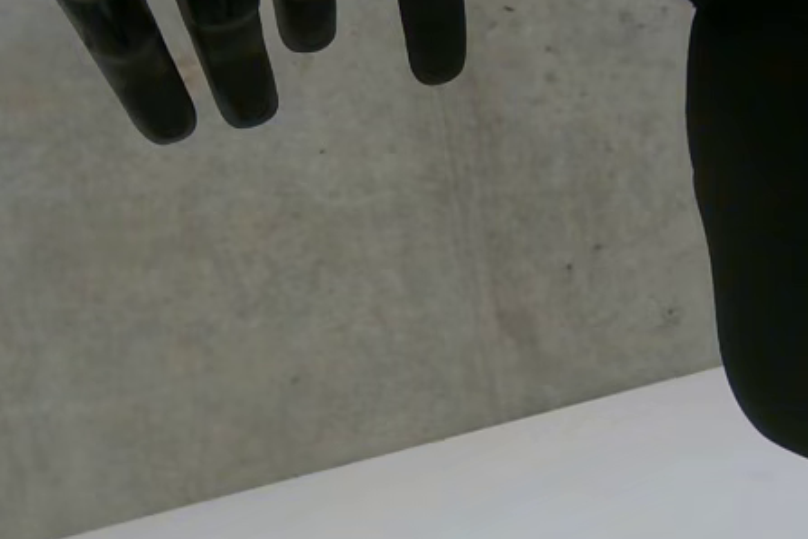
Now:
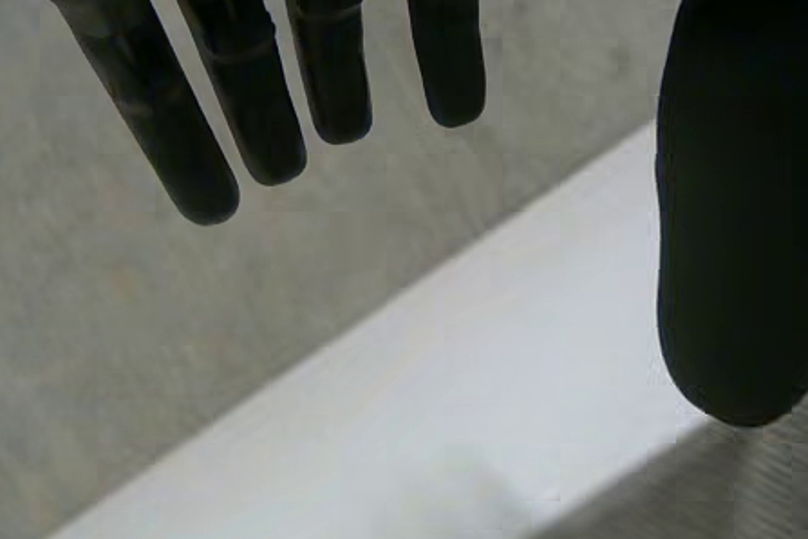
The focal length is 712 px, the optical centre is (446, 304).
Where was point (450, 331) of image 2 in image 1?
[437, 504]
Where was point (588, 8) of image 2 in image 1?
[656, 265]
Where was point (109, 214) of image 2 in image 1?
[200, 297]
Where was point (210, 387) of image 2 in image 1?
[219, 468]
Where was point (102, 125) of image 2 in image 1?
[225, 228]
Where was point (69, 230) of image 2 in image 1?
[164, 299]
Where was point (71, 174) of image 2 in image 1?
[185, 256]
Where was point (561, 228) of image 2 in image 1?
[566, 447]
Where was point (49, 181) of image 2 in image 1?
[166, 256]
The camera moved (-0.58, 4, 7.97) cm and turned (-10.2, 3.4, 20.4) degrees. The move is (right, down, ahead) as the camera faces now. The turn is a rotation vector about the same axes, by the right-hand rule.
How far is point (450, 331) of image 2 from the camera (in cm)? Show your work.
Match in image 1: (437, 504)
Lens distortion: small
Without the rotation = (437, 504) rotated by (10.2, -3.4, -20.4) degrees = (443, 373)
Disparity in y = 373 − 331 = 42 px
Pixels from centre = 373 − 304 = 69 px
Depth = (focal length × move down − pixels from centre × move ahead) ÷ disparity = (712 × 4 − 69 × 7.97) ÷ 42 = (2848 − 549.93) ÷ 42 = 2298.07 ÷ 42 = 54.7 cm
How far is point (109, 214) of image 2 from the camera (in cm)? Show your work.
Match in image 1: (200, 297)
Lens distortion: small
Without the rotation = (200, 297) rotated by (10.2, -3.4, -20.4) degrees = (141, 267)
Disparity in y = 267 − 214 = 53 px
Pixels from centre = 267 − 304 = -37 px
Depth = (focal length × move down − pixels from centre × move ahead) ÷ disparity = (712 × 4 − (-37) × 7.97) ÷ 53 = (2848 − (-294.89)) ÷ 53 = 3142.89 ÷ 53 = 59.3 cm
